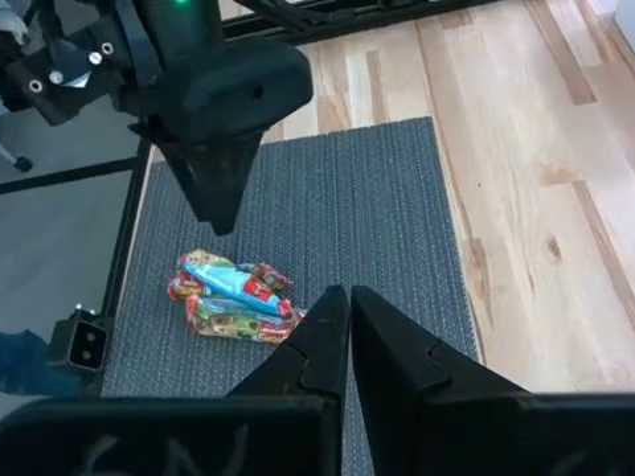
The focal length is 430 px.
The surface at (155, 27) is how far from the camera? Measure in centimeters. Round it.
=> 21
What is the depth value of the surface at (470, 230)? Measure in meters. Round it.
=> 0.42
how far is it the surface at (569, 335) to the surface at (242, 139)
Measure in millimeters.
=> 306
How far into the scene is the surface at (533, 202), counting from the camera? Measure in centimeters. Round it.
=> 42
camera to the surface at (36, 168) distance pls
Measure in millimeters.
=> 1911
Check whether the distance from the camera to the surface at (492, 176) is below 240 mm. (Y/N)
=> N
